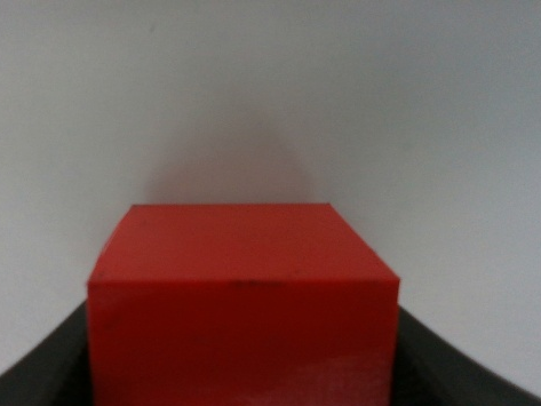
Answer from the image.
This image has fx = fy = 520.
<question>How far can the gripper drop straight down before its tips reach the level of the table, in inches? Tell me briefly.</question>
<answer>The drop is 0.9 inches.</answer>
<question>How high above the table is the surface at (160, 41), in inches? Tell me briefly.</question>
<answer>Its height is 0.0 inches.</answer>
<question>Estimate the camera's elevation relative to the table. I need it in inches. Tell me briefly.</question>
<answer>It's 5.3 inches up.</answer>
